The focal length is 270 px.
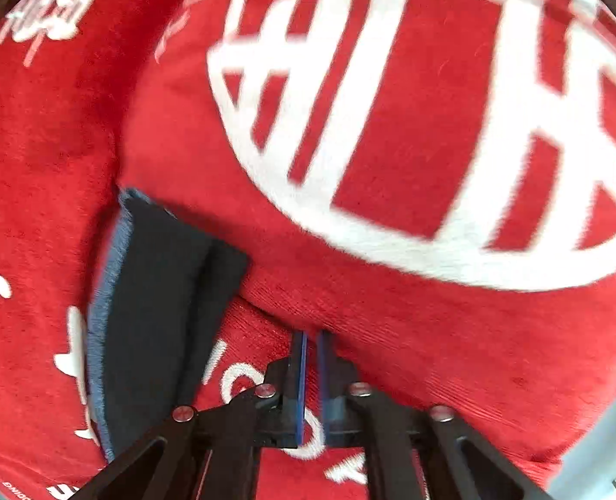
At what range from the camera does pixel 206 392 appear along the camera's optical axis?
0.15 m

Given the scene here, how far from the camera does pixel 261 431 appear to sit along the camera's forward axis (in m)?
0.07

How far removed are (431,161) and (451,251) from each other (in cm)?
3.6

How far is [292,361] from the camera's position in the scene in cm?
9.5

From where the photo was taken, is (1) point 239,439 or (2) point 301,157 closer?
(1) point 239,439

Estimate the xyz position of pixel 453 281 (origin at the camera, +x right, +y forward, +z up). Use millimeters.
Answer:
(57, 92, -12)

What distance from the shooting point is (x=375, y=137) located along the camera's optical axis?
10.1cm

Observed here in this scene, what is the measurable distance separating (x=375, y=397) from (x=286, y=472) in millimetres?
104

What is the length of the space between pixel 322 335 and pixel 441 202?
0.07 m

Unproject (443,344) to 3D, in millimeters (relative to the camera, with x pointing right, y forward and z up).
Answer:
(56, 94, -38)

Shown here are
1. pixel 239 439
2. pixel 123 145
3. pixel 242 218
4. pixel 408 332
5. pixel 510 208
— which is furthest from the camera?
pixel 123 145

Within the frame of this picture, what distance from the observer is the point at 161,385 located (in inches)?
5.82

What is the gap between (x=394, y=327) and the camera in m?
0.10

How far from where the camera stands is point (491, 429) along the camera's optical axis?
80 mm

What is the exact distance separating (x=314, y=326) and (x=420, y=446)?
2.83 inches

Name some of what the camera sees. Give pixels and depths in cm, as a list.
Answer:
- rounded cushion [445,149]: 8.8 cm
- red plush cover [402,322]: 10.3 cm
- folded pants [151,313]: 14.9 cm

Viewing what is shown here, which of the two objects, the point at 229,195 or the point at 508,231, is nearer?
the point at 508,231

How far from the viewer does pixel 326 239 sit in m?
0.12
